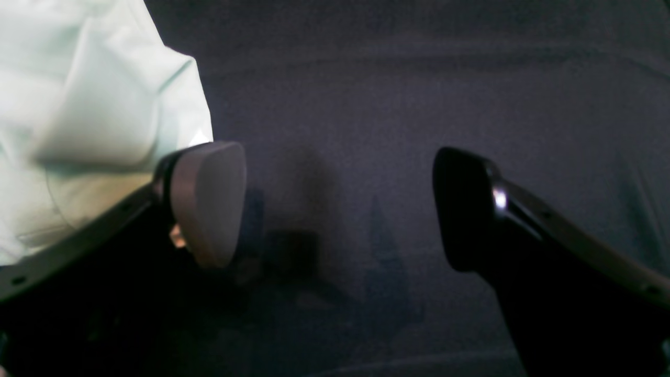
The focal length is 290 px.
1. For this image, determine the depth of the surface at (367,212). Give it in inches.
8.1 in.
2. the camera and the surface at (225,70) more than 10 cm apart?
Yes.
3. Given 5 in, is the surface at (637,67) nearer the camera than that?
No.
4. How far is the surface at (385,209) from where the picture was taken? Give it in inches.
8.2 in.
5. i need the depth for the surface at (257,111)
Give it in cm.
19.0 cm.
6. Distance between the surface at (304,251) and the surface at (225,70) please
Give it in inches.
5.2 in.
